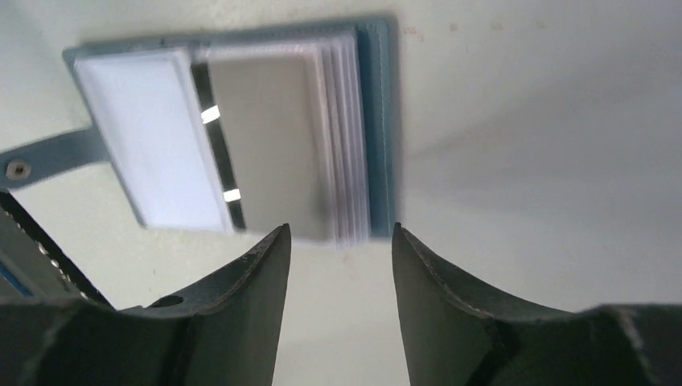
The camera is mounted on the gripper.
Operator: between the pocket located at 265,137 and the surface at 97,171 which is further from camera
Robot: surface at 97,171
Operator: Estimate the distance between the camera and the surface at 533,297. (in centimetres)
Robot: 18.0
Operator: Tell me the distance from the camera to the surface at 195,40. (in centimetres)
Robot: 15.6
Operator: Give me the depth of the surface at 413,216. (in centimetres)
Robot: 17.3
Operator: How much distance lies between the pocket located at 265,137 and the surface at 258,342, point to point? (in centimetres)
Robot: 8.6
